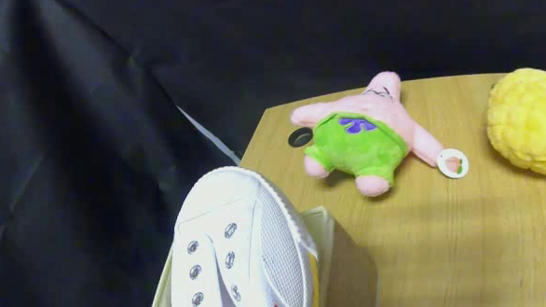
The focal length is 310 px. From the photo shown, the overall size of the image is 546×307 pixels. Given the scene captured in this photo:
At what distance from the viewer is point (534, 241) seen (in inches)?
9.41

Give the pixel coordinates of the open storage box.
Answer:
[348, 285]

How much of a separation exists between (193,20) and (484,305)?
869 mm

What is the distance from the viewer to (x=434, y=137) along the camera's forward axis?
438 millimetres

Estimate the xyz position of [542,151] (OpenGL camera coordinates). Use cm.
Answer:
(30.5, 2.8, -25.2)

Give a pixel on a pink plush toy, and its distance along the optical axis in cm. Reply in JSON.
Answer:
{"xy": [372, 131], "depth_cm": 38.4}

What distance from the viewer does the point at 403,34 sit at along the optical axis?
1.845 feet

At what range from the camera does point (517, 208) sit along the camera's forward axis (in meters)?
0.28

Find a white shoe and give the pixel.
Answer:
[241, 266]

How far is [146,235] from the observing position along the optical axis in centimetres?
75.9

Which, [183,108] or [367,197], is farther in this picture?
[183,108]

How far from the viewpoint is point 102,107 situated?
753mm

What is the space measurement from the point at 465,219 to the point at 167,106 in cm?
82.1

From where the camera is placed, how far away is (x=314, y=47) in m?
0.69

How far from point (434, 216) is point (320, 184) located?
0.672ft

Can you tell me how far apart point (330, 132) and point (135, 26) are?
0.70 meters

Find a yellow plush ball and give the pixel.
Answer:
(541, 121)

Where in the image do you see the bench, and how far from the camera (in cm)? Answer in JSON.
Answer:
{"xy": [521, 294], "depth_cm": 20.8}

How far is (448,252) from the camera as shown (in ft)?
0.97

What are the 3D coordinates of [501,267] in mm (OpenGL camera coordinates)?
(253, -125, -244)

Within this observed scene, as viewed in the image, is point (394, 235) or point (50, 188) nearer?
point (394, 235)

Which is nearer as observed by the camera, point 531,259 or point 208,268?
point 208,268
